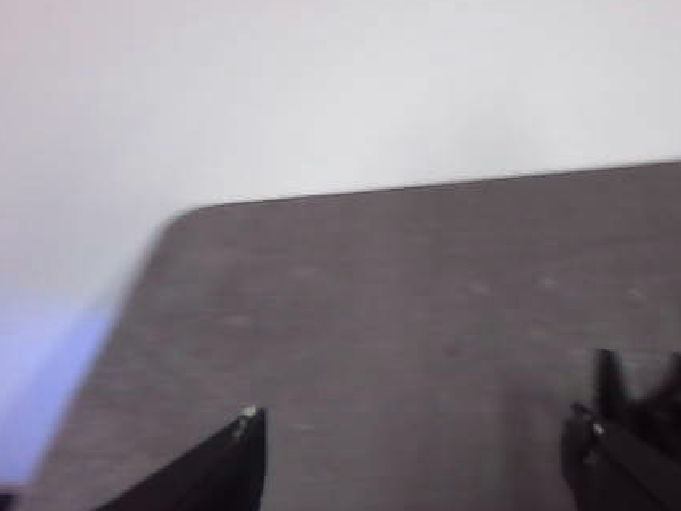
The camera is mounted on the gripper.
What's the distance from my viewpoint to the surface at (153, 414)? 25.6 in, roughly.
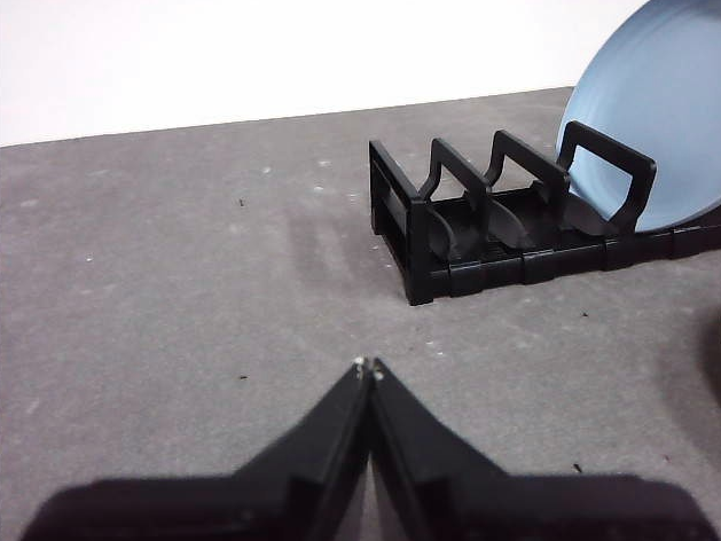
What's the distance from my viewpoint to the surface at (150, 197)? 21.1 in, roughly.
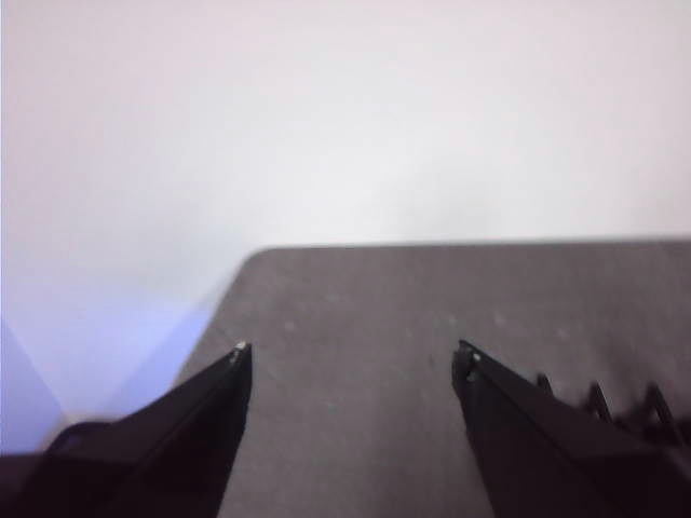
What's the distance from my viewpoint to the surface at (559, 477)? 3.2 in, roughly.
